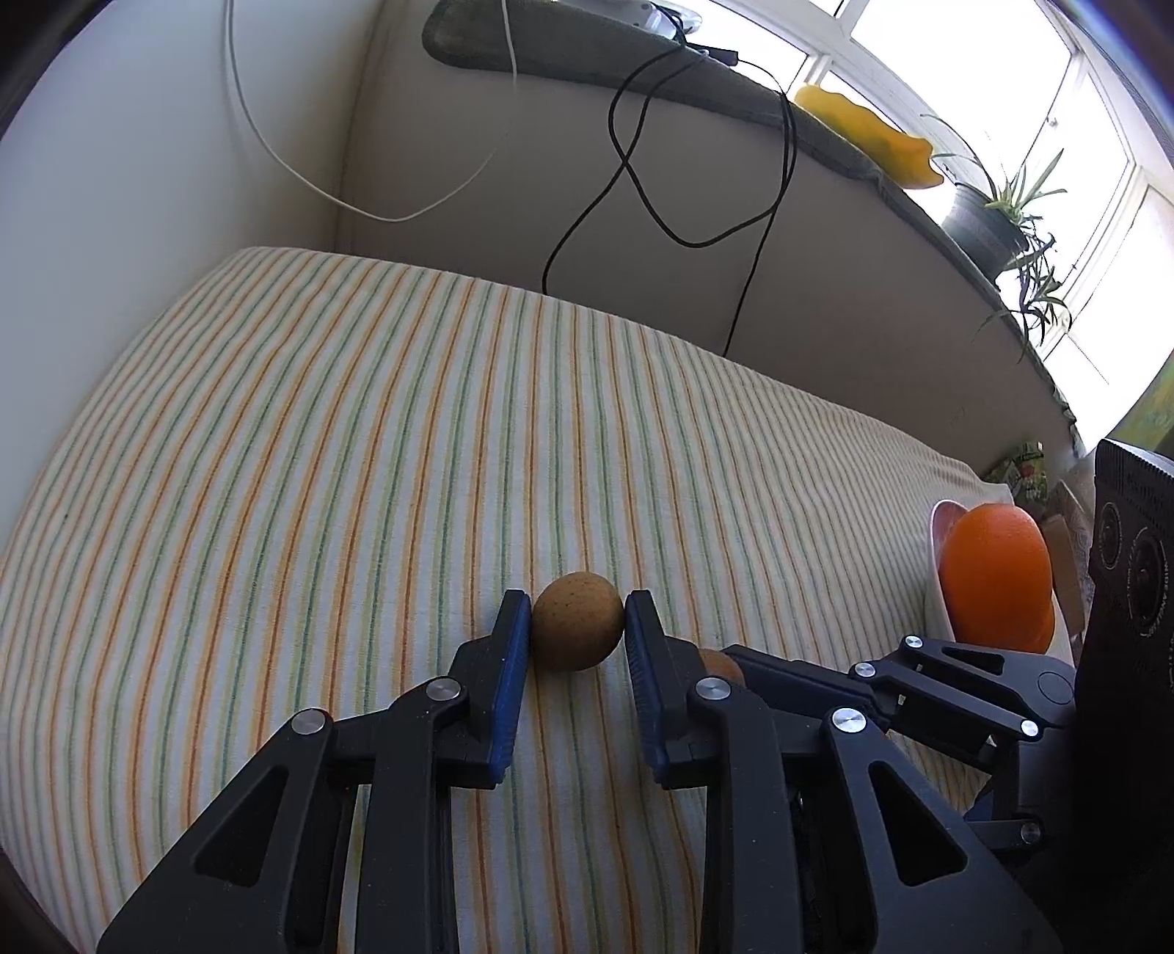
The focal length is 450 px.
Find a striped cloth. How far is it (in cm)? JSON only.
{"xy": [303, 492], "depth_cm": 11.7}
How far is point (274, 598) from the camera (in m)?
0.10
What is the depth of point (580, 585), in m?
0.12
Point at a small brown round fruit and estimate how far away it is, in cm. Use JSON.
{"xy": [577, 621], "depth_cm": 11.0}
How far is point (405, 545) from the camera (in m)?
0.12
